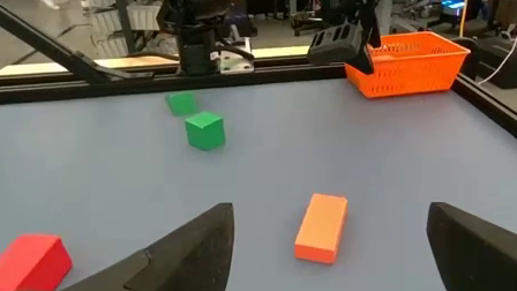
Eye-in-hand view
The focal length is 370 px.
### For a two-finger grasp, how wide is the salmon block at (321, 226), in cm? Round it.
Looks like 3cm.

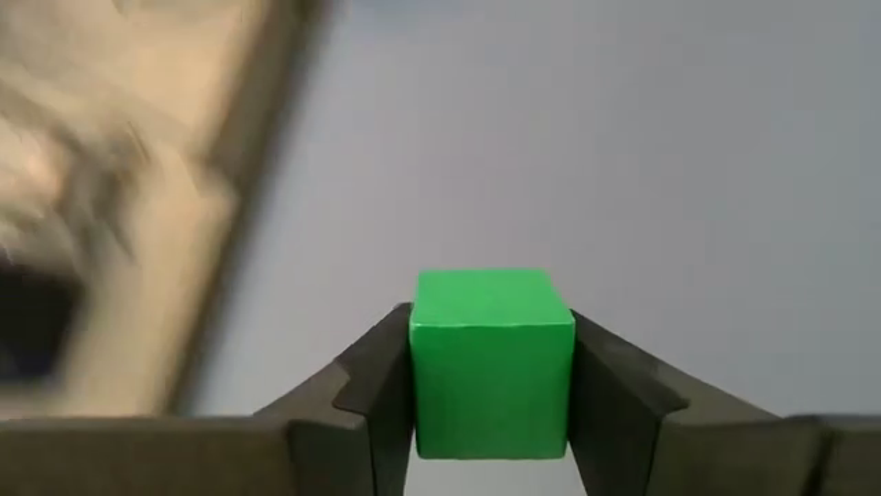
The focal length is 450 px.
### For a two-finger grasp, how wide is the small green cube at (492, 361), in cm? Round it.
Looks like 3cm.

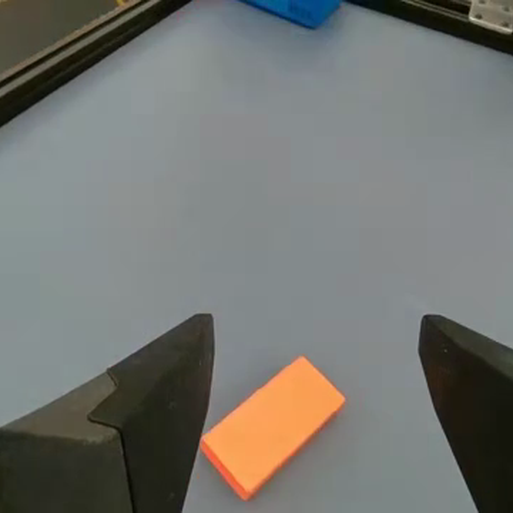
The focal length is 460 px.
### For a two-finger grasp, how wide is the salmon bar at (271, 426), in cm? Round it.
Looks like 3cm.

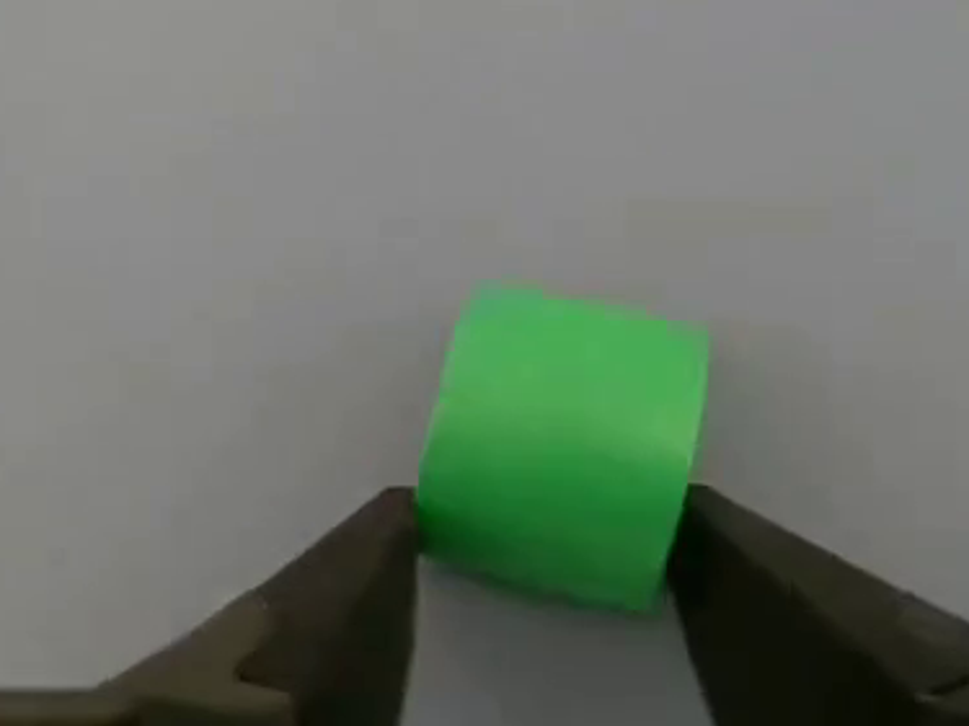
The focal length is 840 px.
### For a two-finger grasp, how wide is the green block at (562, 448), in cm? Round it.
Looks like 3cm.

